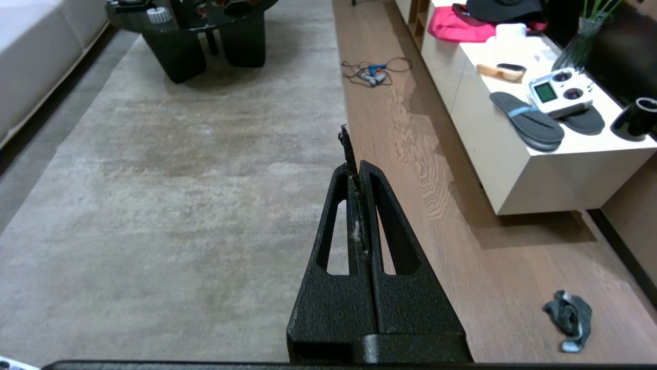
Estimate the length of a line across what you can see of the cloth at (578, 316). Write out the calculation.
Physical size ≈ 10.6 cm
Endpoints: (556, 326), (591, 311)
Size in the image = √((591 − 556)² + (326 − 311)²) = 38 px
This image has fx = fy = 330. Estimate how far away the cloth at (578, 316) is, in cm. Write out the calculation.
Depth = focal length × physical size ÷ size in the image = 330 × 10.6 ÷ 38 = 92.1 cm
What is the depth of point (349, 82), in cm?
189.6
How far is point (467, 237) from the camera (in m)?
1.220
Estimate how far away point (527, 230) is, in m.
1.228
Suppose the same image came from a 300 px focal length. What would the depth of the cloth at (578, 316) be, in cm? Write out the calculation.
Depth = focal length × physical size ÷ size in the image = 300 × 10.6 ÷ 38 = 83.7 cm
